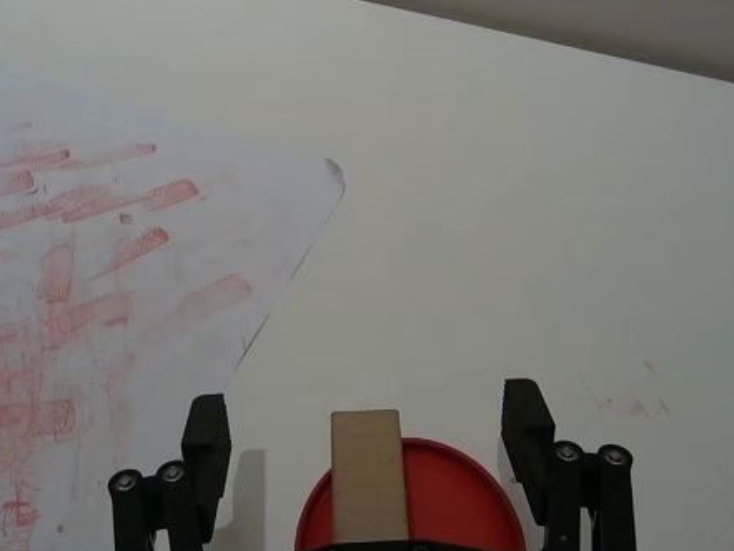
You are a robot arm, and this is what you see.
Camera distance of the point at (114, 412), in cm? Approximately 22.3 cm.
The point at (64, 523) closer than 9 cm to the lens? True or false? False.
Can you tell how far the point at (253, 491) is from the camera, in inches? Approximately 8.3 in.
